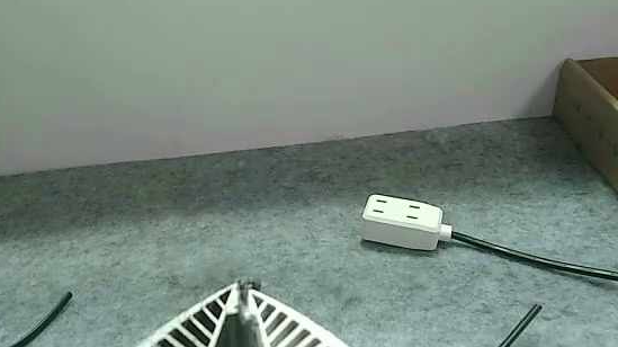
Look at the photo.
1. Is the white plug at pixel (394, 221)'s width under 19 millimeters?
no
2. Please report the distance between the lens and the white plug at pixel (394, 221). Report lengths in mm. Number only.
324
